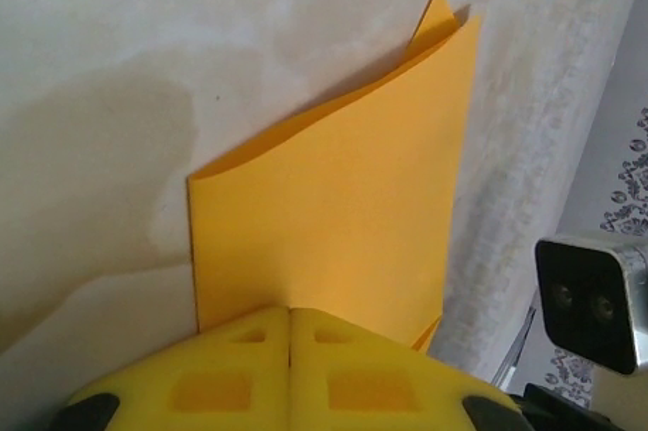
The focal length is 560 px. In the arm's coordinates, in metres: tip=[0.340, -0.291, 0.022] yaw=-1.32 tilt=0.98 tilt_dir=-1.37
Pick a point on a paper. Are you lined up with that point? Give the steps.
Paper: at (337, 199)
Where the gripper would land if lowered vertically: (260, 320)
Gap right in the image ~ 0.019 m
Gap up in the image ~ 0.017 m
Image right, in the arm's axes = (cos(yaw), sin(yaw)) = (cos(-1.32), sin(-1.32)) = (0.248, -0.969)
Image up, in the arm's axes = (-sin(yaw), cos(yaw)) = (0.969, 0.248)
Move = gap right * image right + gap up * image up = 0.019 * (0.248, -0.969) + 0.017 * (0.969, 0.248) = (0.021, -0.014) m
New position = tip + move = (0.340, -0.291) + (0.021, -0.014) = (0.361, -0.305) m
Length of the move = sqrt(0.021**2 + (-0.014)**2) = 0.025 m
Lined up (within 0.02 m)? 0.025 >= 0.02, so no
